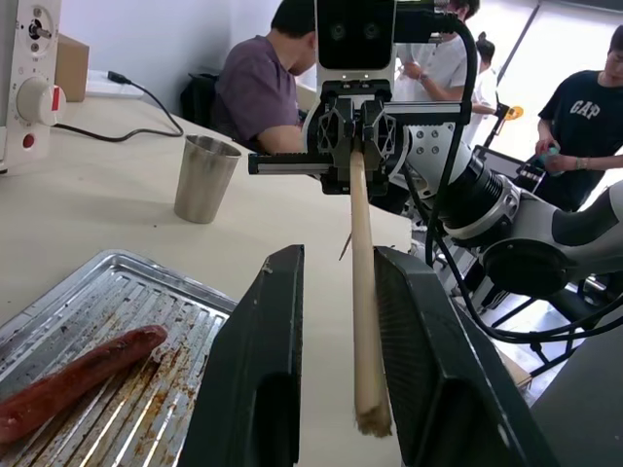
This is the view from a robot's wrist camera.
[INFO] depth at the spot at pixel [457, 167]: 300 millimeters
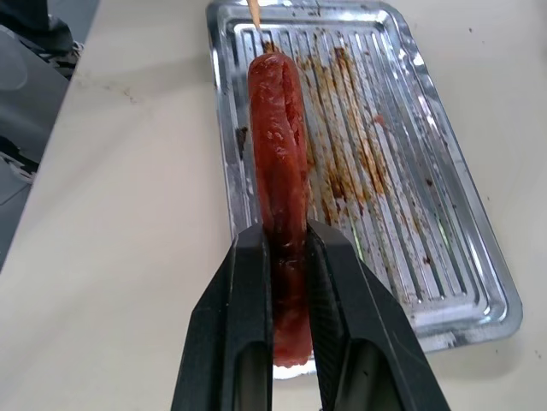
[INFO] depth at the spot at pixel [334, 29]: 240 millimeters
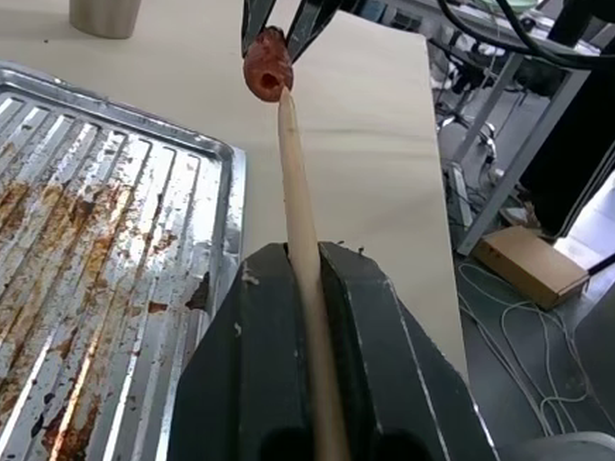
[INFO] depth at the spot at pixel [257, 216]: 282 millimeters
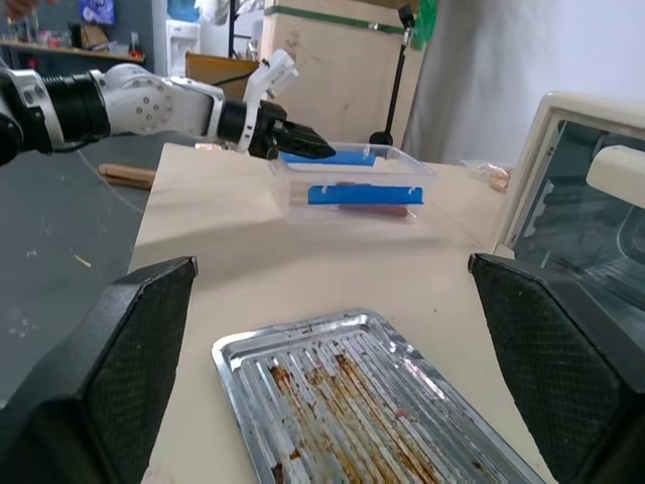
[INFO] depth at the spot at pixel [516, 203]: 376 millimeters
